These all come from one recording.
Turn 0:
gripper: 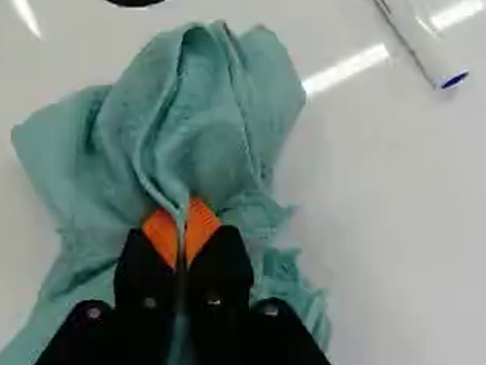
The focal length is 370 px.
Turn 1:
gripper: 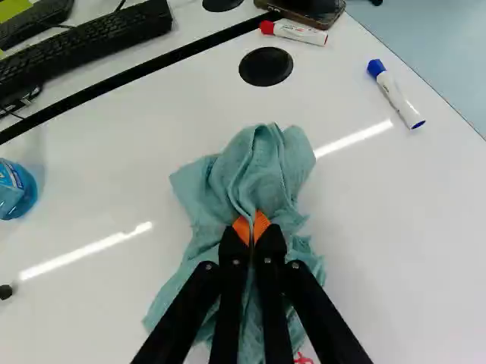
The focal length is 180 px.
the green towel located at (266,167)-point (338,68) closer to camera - The green towel located at (266,167)
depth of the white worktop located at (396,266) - 0.19 m
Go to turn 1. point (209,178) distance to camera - 0.16 m
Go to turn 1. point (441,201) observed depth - 0.20 m
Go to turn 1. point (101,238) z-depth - 0.23 m
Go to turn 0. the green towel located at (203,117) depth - 0.14 m
